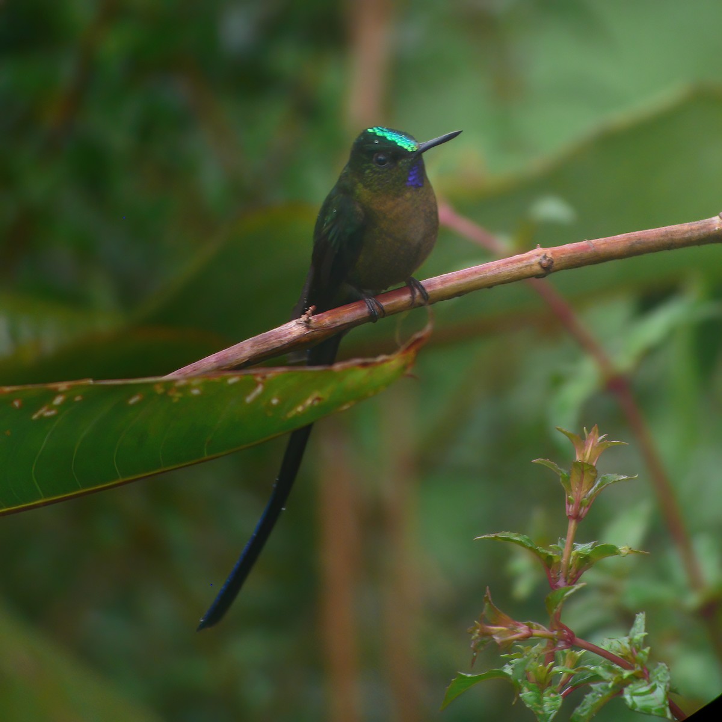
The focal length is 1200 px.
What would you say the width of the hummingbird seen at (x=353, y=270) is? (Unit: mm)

~39 millimetres.

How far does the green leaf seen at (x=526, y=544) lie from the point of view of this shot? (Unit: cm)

~35.1 centimetres.

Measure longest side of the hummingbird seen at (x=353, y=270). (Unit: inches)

~7.0 inches.

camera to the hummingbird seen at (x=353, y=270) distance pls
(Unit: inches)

~15.7 inches.

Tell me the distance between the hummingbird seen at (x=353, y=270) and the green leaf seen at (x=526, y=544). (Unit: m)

~0.109 metres.

